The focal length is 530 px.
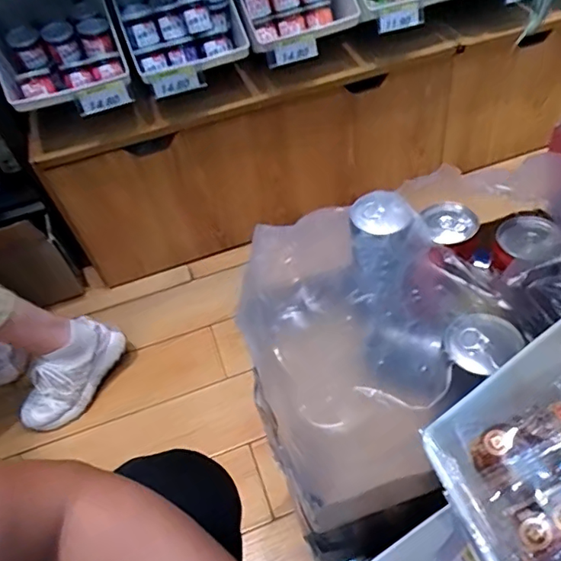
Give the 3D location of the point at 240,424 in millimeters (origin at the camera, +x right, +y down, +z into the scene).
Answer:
(-75, 273, 1010)

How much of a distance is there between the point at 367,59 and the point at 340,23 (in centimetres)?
10.1

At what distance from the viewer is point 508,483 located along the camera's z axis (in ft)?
0.669

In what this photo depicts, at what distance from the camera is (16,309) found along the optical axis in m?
0.932

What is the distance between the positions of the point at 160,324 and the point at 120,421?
0.778ft

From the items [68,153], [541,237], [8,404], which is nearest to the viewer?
[541,237]

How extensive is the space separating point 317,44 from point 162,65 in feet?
0.946

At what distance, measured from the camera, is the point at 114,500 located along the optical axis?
0.363 m

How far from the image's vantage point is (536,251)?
0.403 m

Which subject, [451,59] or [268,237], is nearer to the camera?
[268,237]

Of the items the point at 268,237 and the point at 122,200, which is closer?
the point at 268,237

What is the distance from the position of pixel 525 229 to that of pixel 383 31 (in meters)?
0.737

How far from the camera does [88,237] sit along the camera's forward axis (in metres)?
1.179

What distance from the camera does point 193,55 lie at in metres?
0.964

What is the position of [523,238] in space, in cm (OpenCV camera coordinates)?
(19.6, -3.4, 42.2)

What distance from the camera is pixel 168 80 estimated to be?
0.976 meters

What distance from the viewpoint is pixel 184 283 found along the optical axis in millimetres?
1283

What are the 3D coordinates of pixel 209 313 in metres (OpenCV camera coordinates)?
(-0.157, 0.075, 1.204)

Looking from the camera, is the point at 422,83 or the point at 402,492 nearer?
the point at 402,492

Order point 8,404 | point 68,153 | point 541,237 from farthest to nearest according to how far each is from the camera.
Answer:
point 8,404 → point 68,153 → point 541,237

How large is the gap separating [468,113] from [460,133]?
60 mm

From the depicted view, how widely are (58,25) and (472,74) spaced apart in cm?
86.4

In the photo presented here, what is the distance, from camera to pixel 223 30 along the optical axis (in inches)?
39.85
